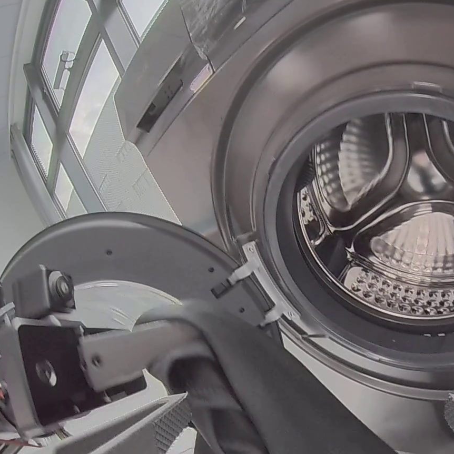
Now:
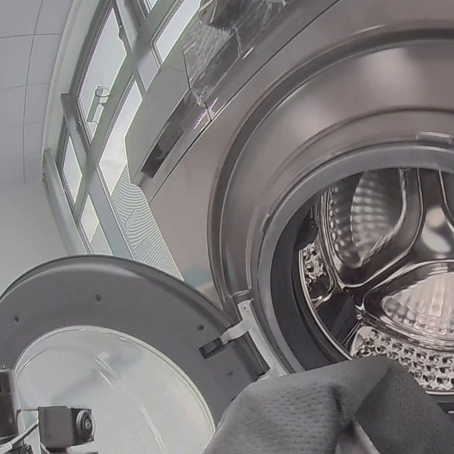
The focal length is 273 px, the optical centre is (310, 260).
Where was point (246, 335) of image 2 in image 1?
[251, 275]
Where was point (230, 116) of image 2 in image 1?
[234, 68]
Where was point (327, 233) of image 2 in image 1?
[318, 178]
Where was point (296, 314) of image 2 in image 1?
[298, 253]
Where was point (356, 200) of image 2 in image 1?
[343, 147]
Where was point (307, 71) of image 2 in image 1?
[310, 27]
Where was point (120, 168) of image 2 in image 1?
[87, 136]
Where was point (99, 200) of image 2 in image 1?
[73, 168]
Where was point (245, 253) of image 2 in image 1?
[249, 197]
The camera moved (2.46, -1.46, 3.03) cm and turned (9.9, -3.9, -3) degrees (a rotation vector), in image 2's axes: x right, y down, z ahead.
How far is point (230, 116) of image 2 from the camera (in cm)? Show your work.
In image 1: (234, 68)
Lens distortion: too large to triangulate
Depth by eye: about 23.1 cm
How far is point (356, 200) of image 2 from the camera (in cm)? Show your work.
In image 1: (343, 147)
Lens distortion: too large to triangulate
Depth by eye: about 53.2 cm
